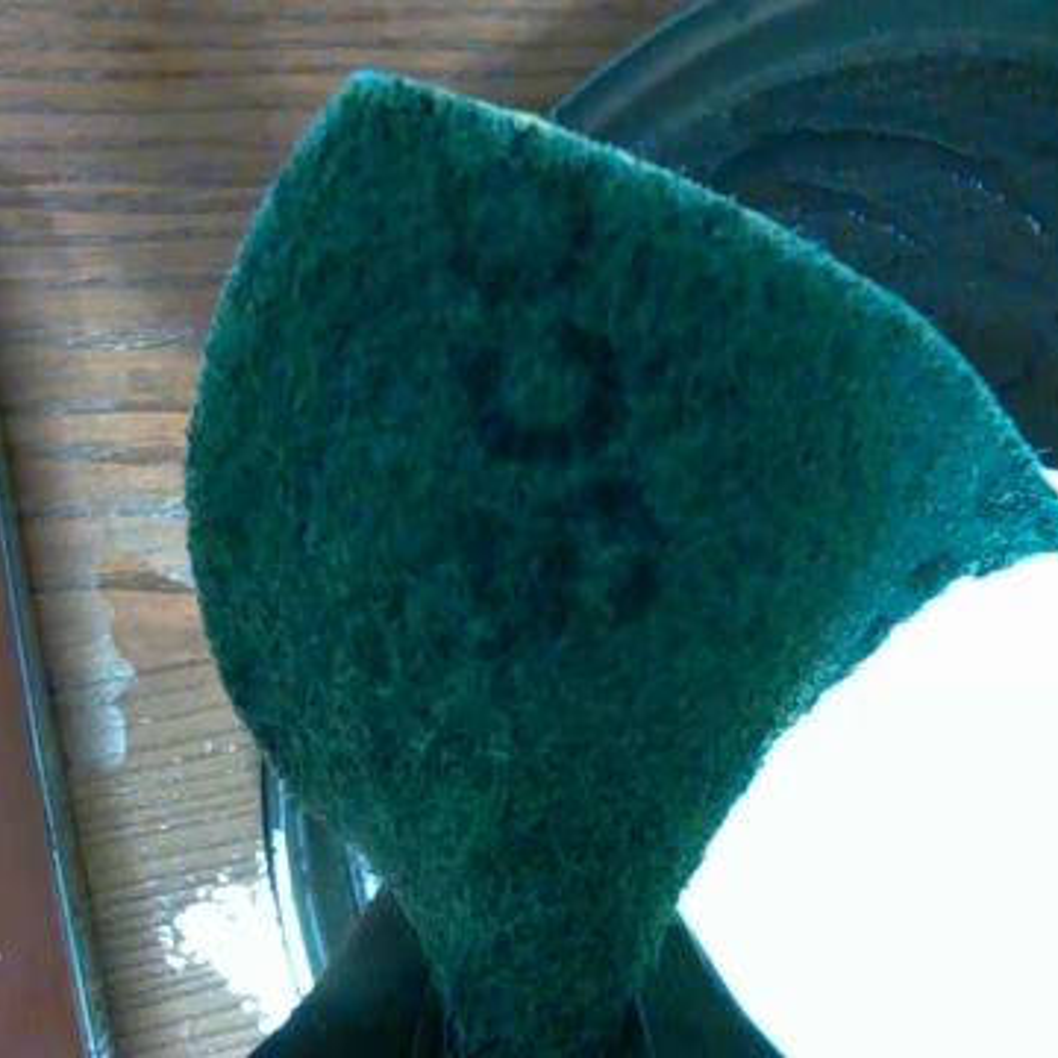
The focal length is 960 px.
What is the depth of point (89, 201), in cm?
18.3
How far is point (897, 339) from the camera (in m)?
0.07
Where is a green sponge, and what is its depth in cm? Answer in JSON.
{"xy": [603, 459], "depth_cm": 6.4}
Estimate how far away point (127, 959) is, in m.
0.20
